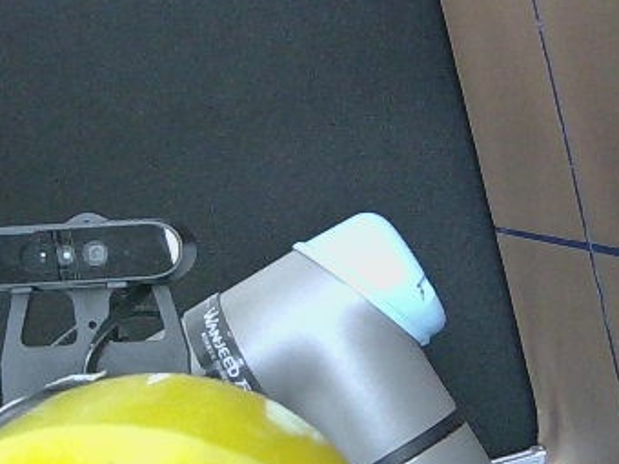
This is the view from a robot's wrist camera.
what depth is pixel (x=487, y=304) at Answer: 1.42 m
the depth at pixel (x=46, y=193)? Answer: 1.38 m
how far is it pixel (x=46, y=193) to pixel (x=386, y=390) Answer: 1.09 m
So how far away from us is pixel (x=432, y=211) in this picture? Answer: 1.40 m
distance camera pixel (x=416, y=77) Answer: 1.39 m
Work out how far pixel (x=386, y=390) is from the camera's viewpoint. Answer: 0.40 m
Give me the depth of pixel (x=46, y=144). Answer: 1.37 m
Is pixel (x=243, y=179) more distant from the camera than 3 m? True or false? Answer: false
